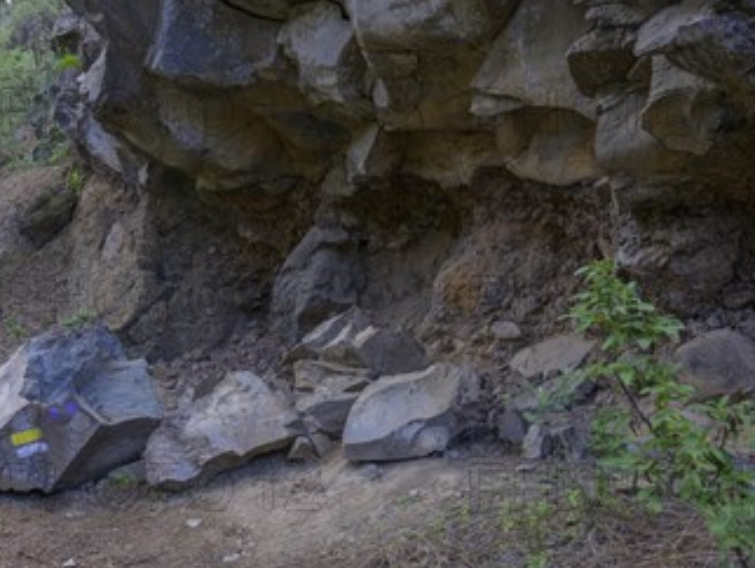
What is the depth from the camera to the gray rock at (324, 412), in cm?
607.0
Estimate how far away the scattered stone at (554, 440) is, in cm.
485.9
